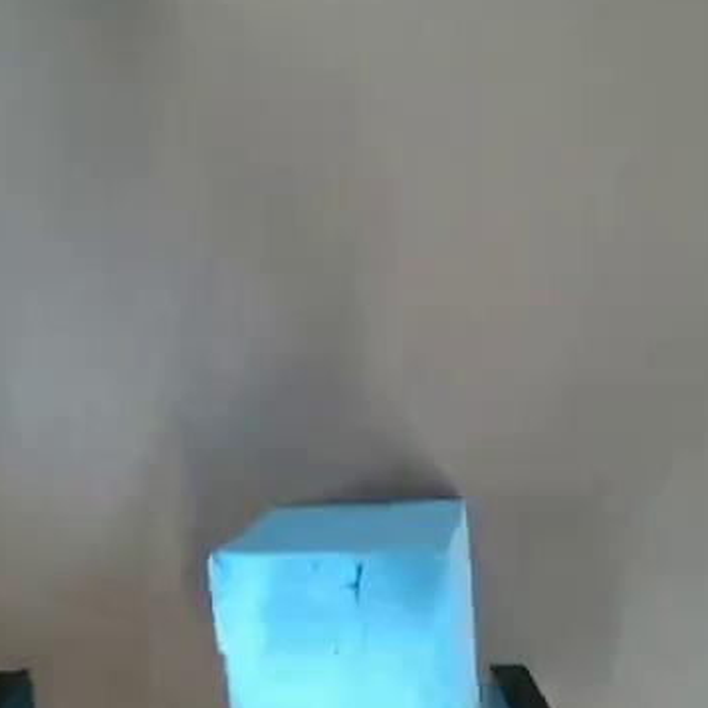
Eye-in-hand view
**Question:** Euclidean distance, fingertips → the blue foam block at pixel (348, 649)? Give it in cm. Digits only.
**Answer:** 3

